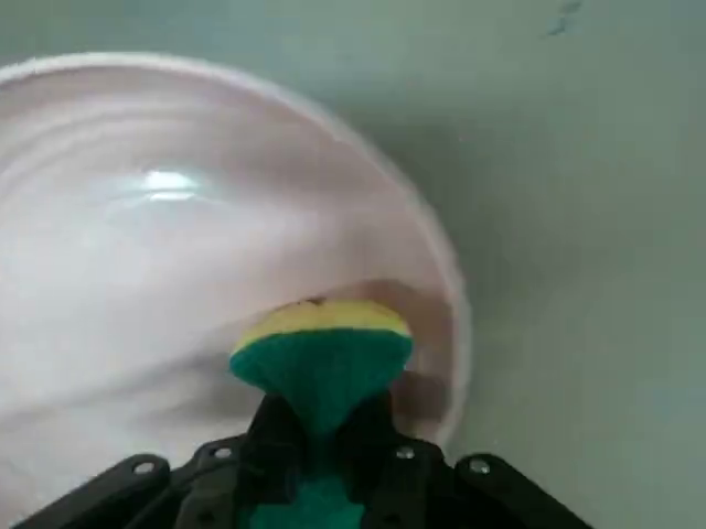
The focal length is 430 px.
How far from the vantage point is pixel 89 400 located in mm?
163

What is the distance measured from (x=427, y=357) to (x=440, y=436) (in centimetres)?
3.0

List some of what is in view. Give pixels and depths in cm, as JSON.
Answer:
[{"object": "sponge", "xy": [321, 352], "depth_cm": 13.2}]

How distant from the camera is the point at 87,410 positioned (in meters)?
0.164

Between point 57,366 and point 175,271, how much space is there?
2.32 inches

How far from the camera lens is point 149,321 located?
0.156 metres

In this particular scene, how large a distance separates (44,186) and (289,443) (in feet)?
0.367

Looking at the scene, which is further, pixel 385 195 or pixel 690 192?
pixel 690 192

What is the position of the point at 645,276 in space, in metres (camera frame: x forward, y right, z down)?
(0.175, 0.120, 0.003)

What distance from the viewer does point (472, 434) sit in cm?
19.2

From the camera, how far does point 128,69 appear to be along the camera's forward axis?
11.2 cm

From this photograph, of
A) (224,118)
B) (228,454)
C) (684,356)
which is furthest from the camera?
(684,356)

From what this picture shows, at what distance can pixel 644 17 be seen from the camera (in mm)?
143

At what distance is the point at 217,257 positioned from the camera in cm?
15.0

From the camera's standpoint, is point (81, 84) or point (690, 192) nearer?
point (81, 84)

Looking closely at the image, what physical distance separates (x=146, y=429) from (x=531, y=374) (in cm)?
16.2

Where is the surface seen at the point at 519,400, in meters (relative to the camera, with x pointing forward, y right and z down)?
(0.189, 0.072, 0.059)

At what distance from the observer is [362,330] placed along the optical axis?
0.135 metres
